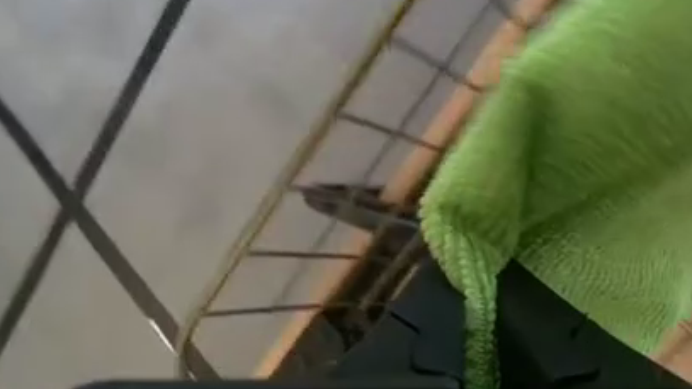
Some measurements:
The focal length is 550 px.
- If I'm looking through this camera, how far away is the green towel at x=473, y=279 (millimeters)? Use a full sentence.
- The depth of the green towel at x=473, y=279 is 82 millimeters.
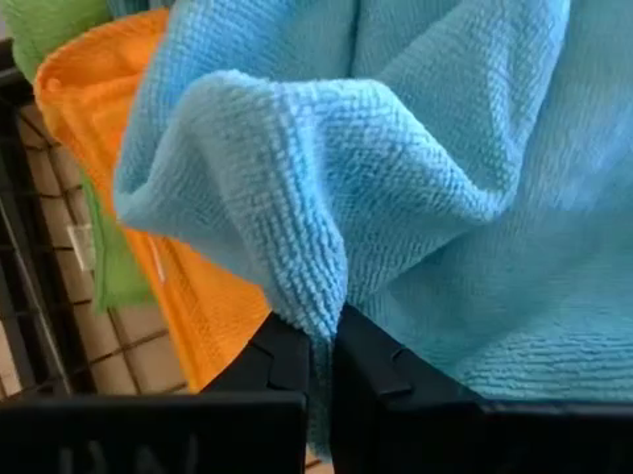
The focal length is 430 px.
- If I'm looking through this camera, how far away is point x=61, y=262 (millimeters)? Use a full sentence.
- The depth of point x=61, y=262 is 178 millimeters.
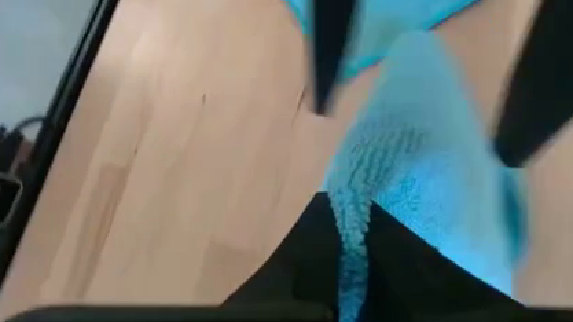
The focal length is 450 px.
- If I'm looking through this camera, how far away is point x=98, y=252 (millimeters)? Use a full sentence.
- The depth of point x=98, y=252 is 367 millimeters.
